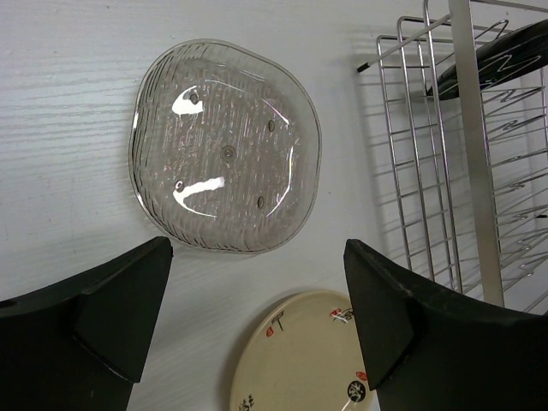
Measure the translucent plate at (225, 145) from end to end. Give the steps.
Physical span: about 14.7 cm
Edge pixels: (213, 248), (238, 47)
Span in the image = sqrt((238 - 213)^2 + (248 - 47)^2) = 203 px
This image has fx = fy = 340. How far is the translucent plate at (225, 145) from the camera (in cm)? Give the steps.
Depth = focal length * physical span / span in the image = 340 * 14.7 / 203 = 24.6 cm
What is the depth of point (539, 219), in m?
0.540
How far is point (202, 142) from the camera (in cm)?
24.1
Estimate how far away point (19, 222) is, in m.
0.187
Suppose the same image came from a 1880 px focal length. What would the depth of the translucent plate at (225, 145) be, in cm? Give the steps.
Depth = focal length * physical span / span in the image = 1880 * 14.7 / 203 = 136.1 cm
